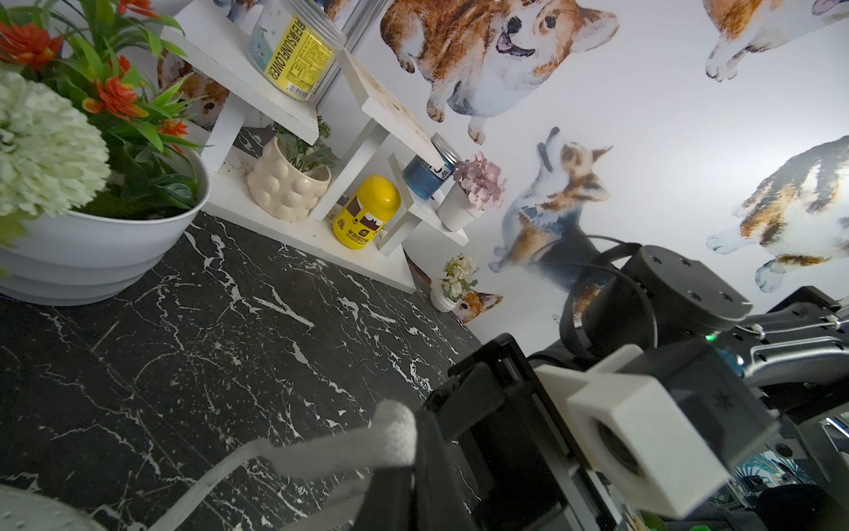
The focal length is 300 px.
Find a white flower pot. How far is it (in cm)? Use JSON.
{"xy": [287, 192], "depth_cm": 41.5}
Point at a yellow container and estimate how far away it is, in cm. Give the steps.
Pixel: (372, 205)
Edges: (341, 242), (392, 182)
Size in pixels = sqrt((392 - 341)^2 + (242 - 182)^2) = 79 px
Actual size ≈ 12.9 cm
Distance from the camera = focal length * actual size / size in pixels = 300 * 12.9 / 79 = 49.0 cm
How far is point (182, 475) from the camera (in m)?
0.22
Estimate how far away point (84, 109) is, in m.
0.17
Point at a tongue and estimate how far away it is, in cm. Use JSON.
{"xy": [502, 45], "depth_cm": 58.4}
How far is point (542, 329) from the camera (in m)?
0.74
